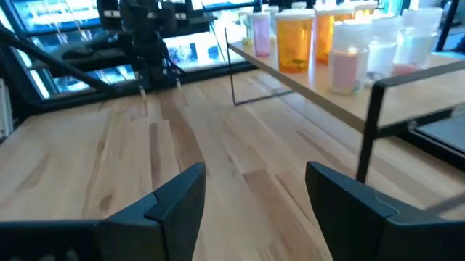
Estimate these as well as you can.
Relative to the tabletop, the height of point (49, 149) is 0.0 inches.
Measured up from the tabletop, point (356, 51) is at 7.4 inches.
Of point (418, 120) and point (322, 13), point (322, 13) is higher.
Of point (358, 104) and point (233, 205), point (358, 104) is higher.
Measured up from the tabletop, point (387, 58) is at 6.6 inches.
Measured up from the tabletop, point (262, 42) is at 6.4 inches.
